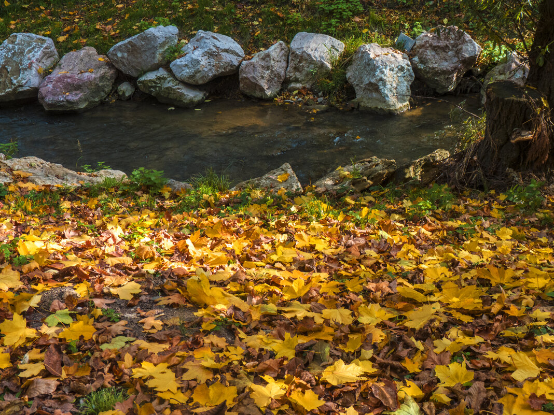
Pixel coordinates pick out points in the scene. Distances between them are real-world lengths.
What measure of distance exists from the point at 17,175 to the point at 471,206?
4.70m

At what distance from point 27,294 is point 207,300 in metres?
0.87

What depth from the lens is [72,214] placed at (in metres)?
3.54

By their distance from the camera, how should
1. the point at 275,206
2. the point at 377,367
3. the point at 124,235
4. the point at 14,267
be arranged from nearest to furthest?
the point at 377,367 → the point at 14,267 → the point at 124,235 → the point at 275,206

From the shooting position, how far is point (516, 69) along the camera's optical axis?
168 inches

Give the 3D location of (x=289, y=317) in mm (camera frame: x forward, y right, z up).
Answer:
(1969, 57, -517)

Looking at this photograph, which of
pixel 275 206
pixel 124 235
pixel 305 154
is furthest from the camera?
pixel 305 154

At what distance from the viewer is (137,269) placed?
2488 millimetres

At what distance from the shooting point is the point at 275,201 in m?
4.27

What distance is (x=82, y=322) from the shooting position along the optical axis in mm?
1842

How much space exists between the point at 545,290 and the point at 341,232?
1.41 meters

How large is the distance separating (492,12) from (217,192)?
3.51 meters

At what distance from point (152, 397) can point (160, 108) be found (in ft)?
27.6

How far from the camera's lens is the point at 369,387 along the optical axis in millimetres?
1562

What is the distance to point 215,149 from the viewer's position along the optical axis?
7051 millimetres

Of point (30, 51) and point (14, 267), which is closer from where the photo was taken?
point (14, 267)

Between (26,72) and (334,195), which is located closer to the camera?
(334,195)

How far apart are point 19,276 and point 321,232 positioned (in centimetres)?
192

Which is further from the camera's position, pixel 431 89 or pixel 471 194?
pixel 431 89

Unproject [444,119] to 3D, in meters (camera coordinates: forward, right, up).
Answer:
(7.77, 3.09, 1.62)

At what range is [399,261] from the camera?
8.63 ft

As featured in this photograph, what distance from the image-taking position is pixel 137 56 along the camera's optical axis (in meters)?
9.45

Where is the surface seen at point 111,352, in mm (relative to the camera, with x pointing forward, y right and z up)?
(1728, -681, -595)
